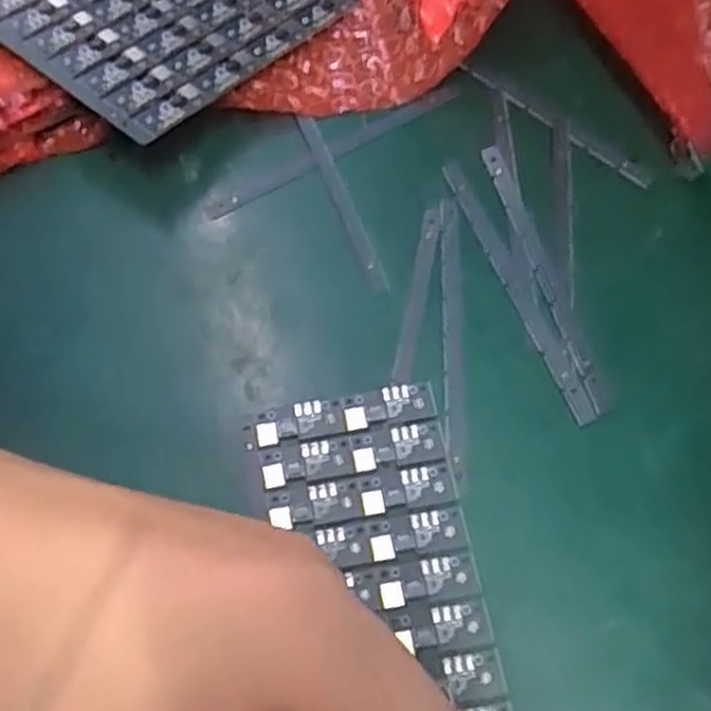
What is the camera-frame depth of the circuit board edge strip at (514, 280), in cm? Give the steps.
Edge pixels: (454, 161), (595, 420)
Real size across the line of sight ≈ 8.8 cm
Apparent size = √((595 − 454)² + (420 − 161)²) = 295 px
Focal length ≈ 840 px
Distance = focal length × real size / apparent size = 840 × 8.8 / 295 = 25.1 cm
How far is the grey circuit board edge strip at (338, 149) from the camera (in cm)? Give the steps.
Edge pixels: (205, 208), (451, 86)
Real size across the line of sight ≈ 9.1 cm
Apparent size = √((451 − 205)² + (208 − 86)²) = 275 px
Distance = focal length × real size / apparent size = 840 × 9.1 / 275 = 27.8 cm
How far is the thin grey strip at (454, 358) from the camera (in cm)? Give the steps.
Edge pixels: (454, 199), (458, 482)
Real size across the line of sight ≈ 8.3 cm
Apparent size = √((458 − 454)² + (482 − 199)²) = 283 px
Distance = focal length × real size / apparent size = 840 × 8.3 / 283 = 24.6 cm
